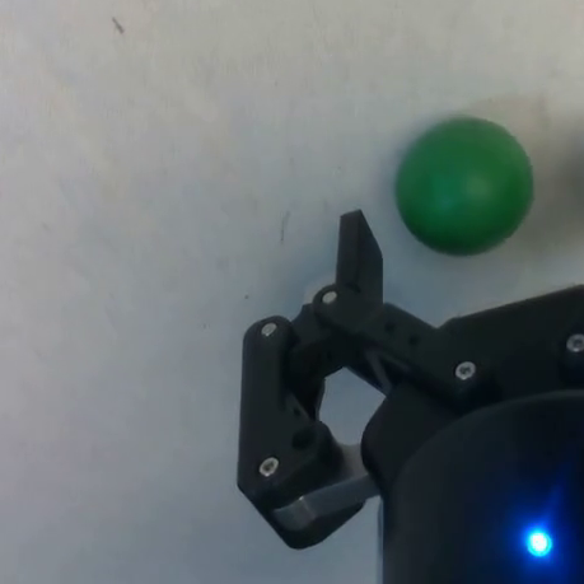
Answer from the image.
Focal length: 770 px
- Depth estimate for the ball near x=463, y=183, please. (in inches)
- 9.0 in.
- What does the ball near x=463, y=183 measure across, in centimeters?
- 4.2 cm.
